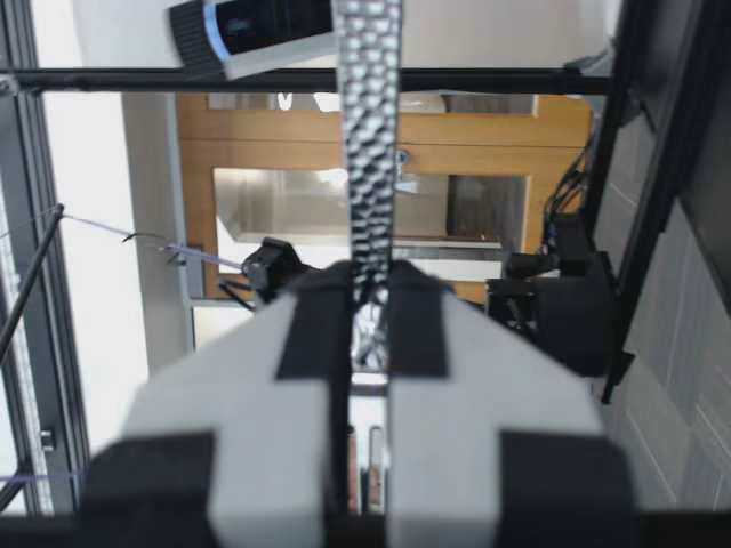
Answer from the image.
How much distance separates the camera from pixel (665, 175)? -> 58.7cm.
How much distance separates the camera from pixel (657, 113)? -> 63.8cm.
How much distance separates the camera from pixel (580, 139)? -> 371.1cm.
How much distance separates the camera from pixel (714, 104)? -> 52.3cm.
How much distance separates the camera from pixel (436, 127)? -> 372.8cm.
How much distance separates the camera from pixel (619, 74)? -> 71.7cm.
